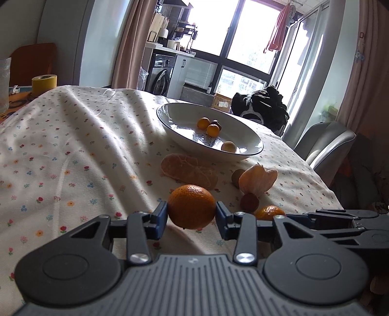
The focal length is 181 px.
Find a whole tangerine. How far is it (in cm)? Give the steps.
Location: (191, 206)
Endpoints: (191, 184), (191, 229)
Span in pixels = 229 − 184 = 45 px
True span ≈ 3.5 cm
Distance from the camera = focal length × true span / span in pixels = 181 × 3.5 / 45 = 14.1 cm
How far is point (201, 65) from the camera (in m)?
2.633
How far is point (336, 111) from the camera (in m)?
1.019
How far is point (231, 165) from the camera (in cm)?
29.8
